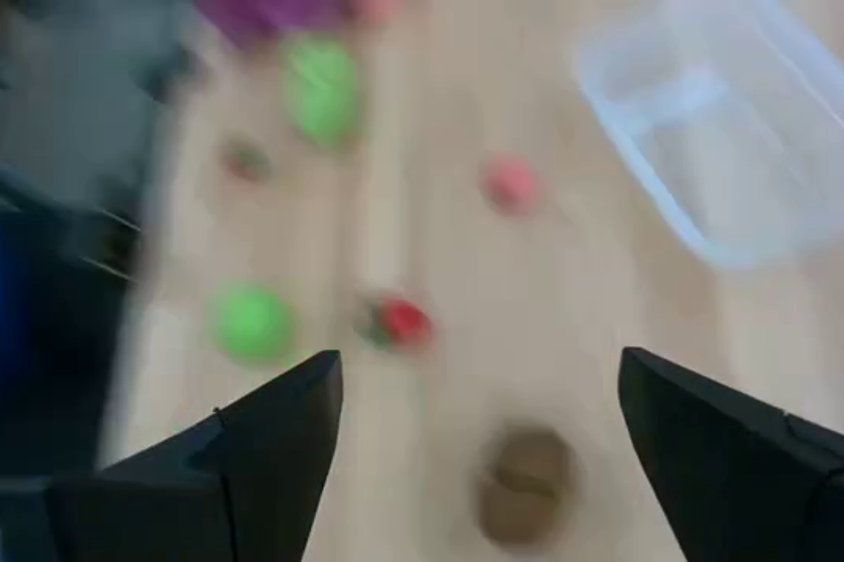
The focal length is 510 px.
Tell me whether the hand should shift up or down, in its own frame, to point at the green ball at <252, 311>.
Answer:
Down
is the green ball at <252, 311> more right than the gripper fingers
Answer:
No
